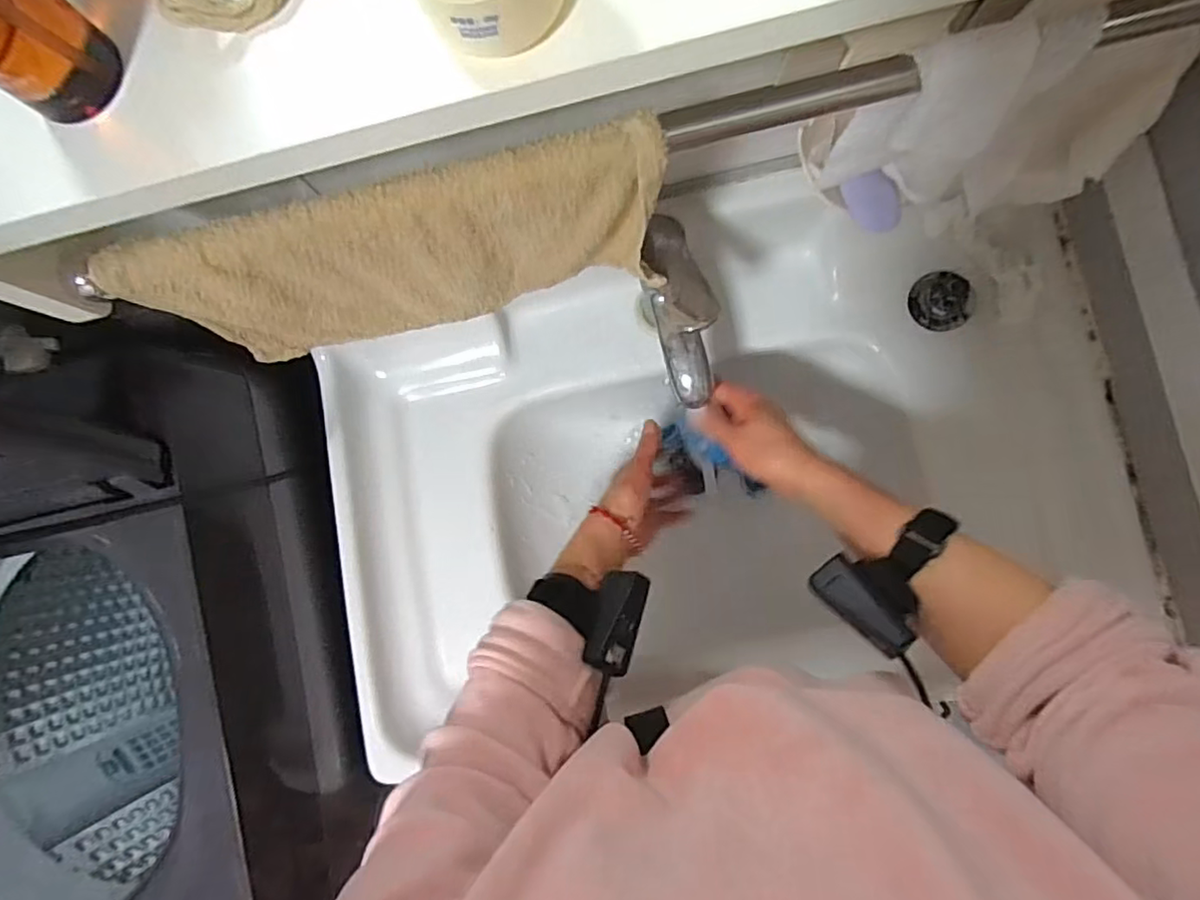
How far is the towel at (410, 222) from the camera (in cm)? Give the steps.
Edges: (91, 283), (666, 140)
True size ≈ 38.4 cm
Size in the image = √((666 - 91)² + (283 - 140)²) = 593 px
Focal length ≈ 600 px
Depth = focal length · true size / size in the image = 600 · 38.4 / 593 = 38.9 cm
